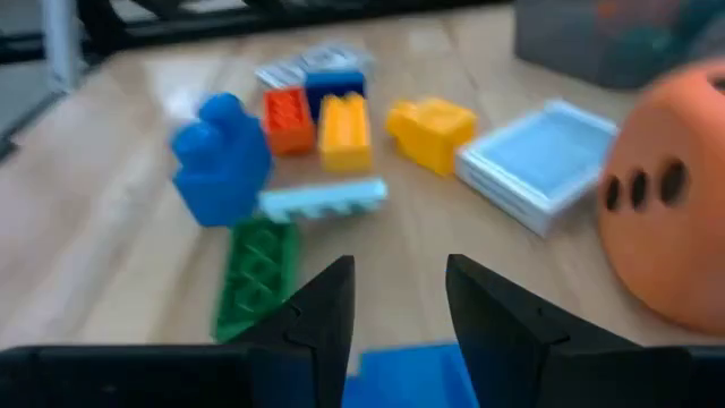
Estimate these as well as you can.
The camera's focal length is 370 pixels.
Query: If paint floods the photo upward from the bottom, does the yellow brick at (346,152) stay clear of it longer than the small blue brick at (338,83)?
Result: No.
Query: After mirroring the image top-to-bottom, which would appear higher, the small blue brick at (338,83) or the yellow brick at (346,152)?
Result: The yellow brick.
